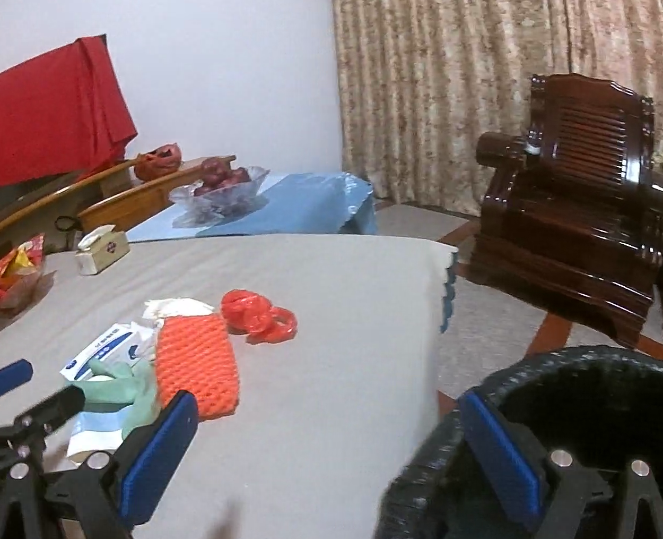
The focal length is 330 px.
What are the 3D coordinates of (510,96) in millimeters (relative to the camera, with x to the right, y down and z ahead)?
(1048, -1044, 1524)

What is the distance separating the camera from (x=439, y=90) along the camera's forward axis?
73.06 inches

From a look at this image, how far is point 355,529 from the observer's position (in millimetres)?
155

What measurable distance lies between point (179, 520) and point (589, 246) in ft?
4.146

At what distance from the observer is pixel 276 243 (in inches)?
22.57

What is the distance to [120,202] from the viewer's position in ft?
3.902

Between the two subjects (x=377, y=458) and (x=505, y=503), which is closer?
(x=505, y=503)

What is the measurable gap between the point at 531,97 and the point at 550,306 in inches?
41.81

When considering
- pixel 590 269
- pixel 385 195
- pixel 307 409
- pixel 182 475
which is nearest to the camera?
pixel 182 475

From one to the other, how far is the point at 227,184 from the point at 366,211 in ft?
1.762

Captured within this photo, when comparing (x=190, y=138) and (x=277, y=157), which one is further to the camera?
(x=277, y=157)

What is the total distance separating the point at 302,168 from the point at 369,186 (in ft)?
4.694

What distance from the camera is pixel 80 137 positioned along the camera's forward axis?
1.028 meters

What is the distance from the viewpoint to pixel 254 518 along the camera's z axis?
16.4cm

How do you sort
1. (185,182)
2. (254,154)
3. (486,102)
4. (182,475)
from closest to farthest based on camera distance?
(182,475) < (185,182) < (486,102) < (254,154)

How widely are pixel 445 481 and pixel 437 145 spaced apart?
2.222 metres

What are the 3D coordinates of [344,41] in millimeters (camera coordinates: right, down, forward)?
(107, -1844, 2166)

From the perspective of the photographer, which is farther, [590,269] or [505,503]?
[590,269]

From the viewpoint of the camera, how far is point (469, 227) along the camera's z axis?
6.192 feet

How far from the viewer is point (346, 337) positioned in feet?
1.085

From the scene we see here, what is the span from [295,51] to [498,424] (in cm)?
257.4

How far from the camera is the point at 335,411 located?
24.7 cm

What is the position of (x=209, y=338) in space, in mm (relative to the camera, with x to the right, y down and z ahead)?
(-115, 63, 286)
